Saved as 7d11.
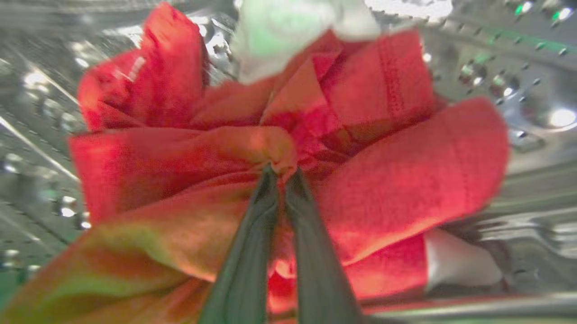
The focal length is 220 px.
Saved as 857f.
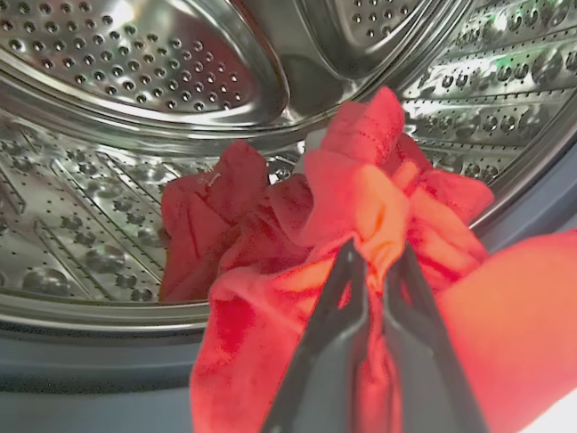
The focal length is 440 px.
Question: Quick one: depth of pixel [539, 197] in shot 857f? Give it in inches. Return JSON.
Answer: {"result_in": 8.0}

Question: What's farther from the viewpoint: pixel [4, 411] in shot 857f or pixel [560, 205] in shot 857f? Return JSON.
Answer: {"result": "pixel [560, 205] in shot 857f"}

